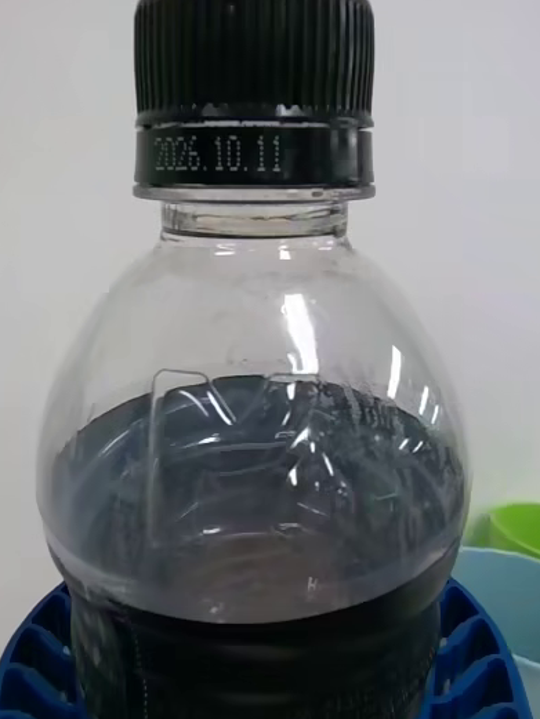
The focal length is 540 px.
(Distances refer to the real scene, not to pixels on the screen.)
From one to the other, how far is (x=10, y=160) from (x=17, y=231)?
4.1 cm

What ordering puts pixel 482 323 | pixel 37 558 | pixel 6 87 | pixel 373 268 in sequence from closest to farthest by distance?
pixel 6 87 < pixel 37 558 < pixel 373 268 < pixel 482 323

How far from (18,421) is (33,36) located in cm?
23.4

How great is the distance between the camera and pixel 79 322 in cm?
35.8

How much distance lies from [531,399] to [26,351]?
0.493 m

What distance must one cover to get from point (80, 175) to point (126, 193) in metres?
0.030

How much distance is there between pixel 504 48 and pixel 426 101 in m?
0.095

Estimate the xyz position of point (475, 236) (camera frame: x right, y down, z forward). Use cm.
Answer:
(18.7, -11.1, 49.9)

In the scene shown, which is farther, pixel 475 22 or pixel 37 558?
pixel 475 22

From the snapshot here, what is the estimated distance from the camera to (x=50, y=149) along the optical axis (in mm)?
337

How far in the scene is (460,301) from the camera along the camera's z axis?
50.5cm

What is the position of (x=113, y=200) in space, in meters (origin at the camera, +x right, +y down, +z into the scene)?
(-0.102, -0.104, 0.357)

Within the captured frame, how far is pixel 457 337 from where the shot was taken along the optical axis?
0.512 metres

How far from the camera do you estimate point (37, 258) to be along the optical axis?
0.341m

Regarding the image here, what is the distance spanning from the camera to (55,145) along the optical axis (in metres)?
0.338

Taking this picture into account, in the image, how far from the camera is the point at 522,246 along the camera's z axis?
0.528 meters

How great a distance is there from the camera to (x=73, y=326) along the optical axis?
35.7cm

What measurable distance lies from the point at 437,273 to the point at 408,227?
0.052m

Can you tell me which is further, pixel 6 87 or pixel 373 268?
pixel 373 268

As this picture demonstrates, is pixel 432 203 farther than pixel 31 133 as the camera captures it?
Yes

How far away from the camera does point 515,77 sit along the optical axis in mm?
487

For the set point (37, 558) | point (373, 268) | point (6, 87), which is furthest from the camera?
point (373, 268)

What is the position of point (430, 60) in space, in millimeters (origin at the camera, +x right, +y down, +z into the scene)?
(129, -241, 447)
